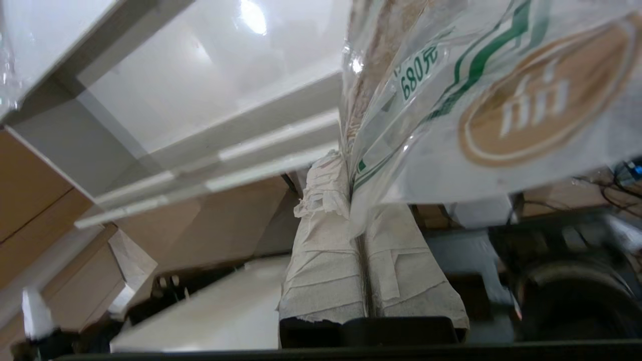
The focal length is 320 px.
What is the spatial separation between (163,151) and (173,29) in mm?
318

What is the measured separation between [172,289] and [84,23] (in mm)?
479

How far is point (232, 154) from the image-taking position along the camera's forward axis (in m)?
0.514

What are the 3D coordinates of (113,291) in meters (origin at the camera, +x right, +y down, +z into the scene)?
(-1.498, 0.792, 2.333)

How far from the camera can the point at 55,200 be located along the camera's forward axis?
66.70 inches

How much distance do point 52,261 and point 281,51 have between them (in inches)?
76.33

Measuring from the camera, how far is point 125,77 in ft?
2.234

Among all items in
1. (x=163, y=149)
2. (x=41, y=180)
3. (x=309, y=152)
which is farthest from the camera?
(x=41, y=180)

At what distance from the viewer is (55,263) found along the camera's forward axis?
174.8cm

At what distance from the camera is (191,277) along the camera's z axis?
2.102ft

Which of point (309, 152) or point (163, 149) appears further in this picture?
point (163, 149)

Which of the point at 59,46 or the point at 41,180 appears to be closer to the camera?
the point at 59,46

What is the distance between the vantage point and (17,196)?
1.549 metres

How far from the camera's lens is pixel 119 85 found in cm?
70.2

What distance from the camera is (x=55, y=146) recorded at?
718 millimetres

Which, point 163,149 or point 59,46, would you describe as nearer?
point 59,46

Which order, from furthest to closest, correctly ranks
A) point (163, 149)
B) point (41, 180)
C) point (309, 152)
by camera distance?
point (41, 180) > point (163, 149) > point (309, 152)

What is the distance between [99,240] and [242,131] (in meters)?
1.902

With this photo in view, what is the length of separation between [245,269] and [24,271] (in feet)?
5.839

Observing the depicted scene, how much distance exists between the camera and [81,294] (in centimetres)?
199.0

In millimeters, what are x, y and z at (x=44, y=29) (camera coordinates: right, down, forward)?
(-325, -180, 381)

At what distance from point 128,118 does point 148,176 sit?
0.632ft

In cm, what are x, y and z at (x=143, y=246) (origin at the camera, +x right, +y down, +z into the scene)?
(-108.0, 39.7, 196.8)
